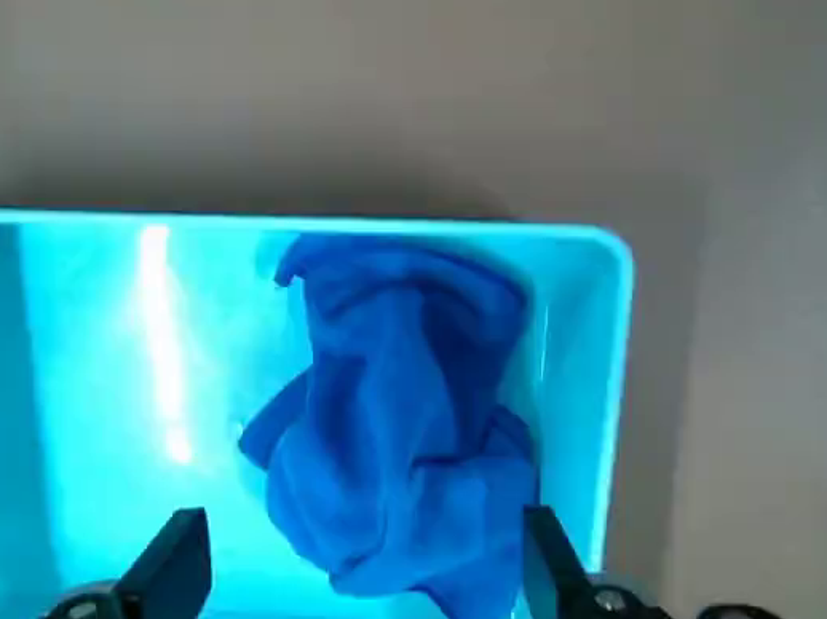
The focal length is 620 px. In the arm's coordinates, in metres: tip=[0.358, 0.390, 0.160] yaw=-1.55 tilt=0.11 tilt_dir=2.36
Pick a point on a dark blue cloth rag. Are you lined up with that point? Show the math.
Dark blue cloth rag: pixel (396, 463)
Spot straight below the gripper: (404, 387)
Error right in the picture ≈ -0.002 m
Error up in the picture ≈ -0.026 m
Picture right, in the arm's axes = (cos(yaw), sin(yaw)) = (cos(-1.55), sin(-1.55)) = (0.021, -1.000)
Picture up, in the arm's axes = (-sin(yaw), cos(yaw)) = (1.000, 0.021)
Move = error right × picture right + error up × picture up = -0.002 × (0.021, -1.000) + (-0.026) × (1.000, 0.021) = (-0.026, 0.001) m
Goal = tip + move = (0.358, 0.390) + (-0.026, 0.001) = (0.332, 0.391) m
Distance to move = √((-0.026)² + 0.001²) = 0.026 m
Lined up (within 0.02 m)? 0.026 ≥ 0.02, so no
